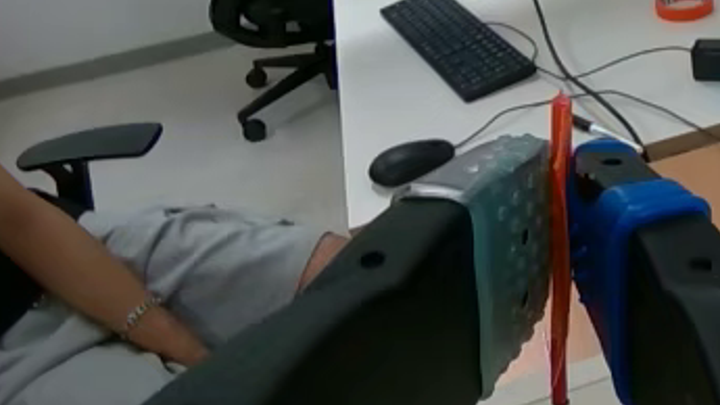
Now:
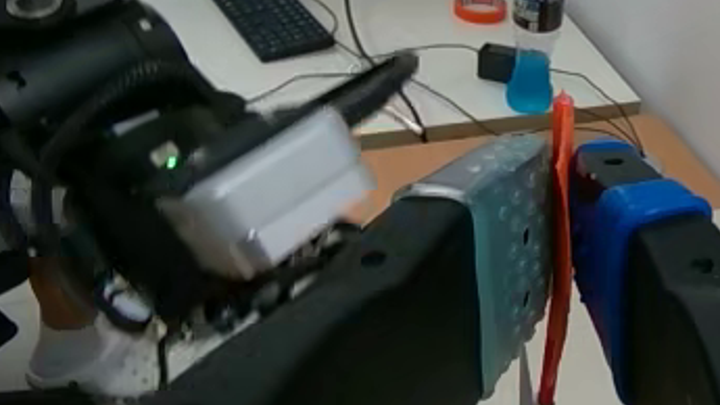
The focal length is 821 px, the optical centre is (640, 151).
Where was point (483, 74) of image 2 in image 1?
[699, 75]
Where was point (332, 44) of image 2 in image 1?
[535, 71]
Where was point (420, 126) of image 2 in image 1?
[639, 144]
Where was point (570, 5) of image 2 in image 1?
out of view
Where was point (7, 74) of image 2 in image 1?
out of view
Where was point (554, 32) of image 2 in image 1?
out of view
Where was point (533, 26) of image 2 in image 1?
out of view
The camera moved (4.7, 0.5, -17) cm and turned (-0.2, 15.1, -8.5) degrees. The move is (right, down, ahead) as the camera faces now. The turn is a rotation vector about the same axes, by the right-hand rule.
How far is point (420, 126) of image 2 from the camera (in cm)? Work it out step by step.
Same point in image 1: (639, 144)
Lens distortion: small
With the camera's turn undone = (639, 144) rotated by (0.2, -15.1, 8.5) degrees = (420, 124)
Disparity in y = 124 - 126 = -2 px, too small to triangulate
Depth by eye ≈ 111.7 cm
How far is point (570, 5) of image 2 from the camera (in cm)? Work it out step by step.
Same point in image 1: out of view, so can't triangulate
Depth by eye ≈ 148.5 cm
